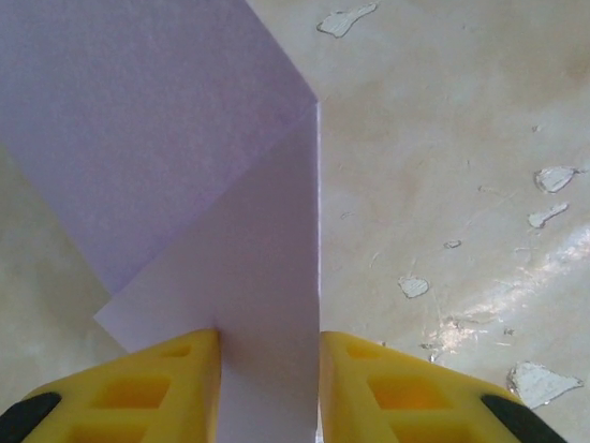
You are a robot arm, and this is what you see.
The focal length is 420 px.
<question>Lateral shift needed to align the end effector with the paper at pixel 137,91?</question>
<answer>left: 0.039 meters</answer>
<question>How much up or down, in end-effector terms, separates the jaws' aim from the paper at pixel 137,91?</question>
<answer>up: 0.045 meters</answer>
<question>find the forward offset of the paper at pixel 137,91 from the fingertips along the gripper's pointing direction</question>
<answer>0.056 meters</answer>
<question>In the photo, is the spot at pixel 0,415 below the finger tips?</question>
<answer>yes</answer>
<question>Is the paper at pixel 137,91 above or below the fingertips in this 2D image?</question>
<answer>above</answer>
